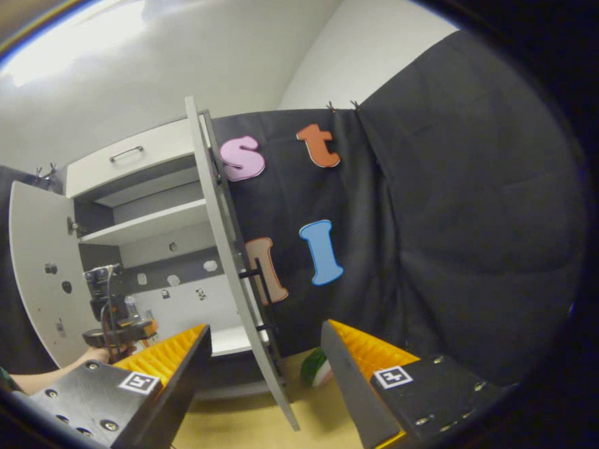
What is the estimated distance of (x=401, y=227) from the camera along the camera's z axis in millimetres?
1075

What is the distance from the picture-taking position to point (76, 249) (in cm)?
36.1

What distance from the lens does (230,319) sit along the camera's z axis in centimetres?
73.2

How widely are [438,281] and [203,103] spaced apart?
9.306 ft

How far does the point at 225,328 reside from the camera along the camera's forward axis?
2.287ft

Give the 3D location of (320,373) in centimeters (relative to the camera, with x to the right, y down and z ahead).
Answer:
(10.6, 60.4, 61.8)

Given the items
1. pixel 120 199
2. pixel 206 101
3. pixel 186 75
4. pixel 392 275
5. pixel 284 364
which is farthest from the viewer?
pixel 206 101

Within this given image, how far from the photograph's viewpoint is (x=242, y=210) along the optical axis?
34.55 inches

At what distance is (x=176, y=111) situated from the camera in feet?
6.318

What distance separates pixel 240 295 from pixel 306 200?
756 millimetres

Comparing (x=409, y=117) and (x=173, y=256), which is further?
(x=409, y=117)

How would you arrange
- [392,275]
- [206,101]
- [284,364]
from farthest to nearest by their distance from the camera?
[206,101] → [392,275] → [284,364]

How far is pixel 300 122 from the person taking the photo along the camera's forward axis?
41.60 inches

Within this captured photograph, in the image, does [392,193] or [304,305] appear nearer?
[304,305]

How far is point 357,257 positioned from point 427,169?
0.589m

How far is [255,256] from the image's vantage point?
85.7 cm

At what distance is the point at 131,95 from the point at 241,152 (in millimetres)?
1799

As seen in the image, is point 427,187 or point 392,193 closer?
point 427,187

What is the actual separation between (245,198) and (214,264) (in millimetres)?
335

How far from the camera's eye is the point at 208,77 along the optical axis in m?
1.633

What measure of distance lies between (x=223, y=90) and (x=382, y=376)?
273.4 centimetres

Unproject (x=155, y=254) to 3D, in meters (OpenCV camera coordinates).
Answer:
(-0.532, 0.124, 0.680)

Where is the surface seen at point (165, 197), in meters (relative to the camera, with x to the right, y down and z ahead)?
(-0.509, -0.127, 0.719)
